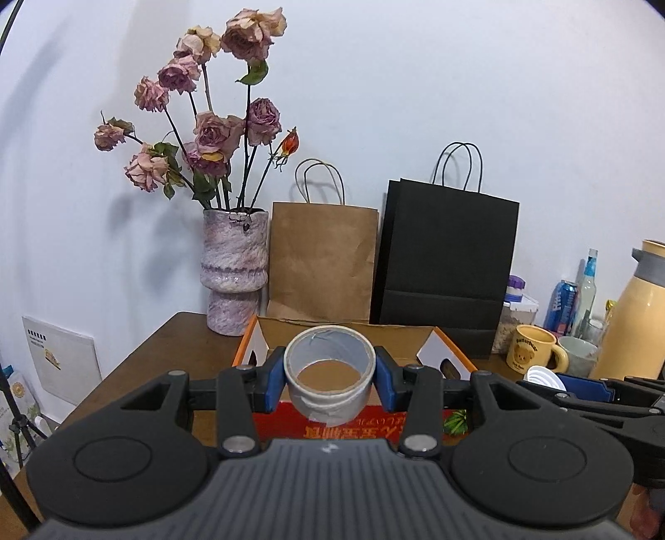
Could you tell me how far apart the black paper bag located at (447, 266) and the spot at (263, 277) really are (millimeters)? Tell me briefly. Around 346 millimetres, point to point.
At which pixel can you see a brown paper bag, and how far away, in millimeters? (322, 262), 592 millimetres
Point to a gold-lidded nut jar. I don't see a gold-lidded nut jar.
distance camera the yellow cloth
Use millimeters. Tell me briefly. This image doesn't seem to have a yellow cloth in it.
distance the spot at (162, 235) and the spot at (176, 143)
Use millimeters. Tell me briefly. 217 millimetres
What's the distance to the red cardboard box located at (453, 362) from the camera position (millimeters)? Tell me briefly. 454 millimetres.
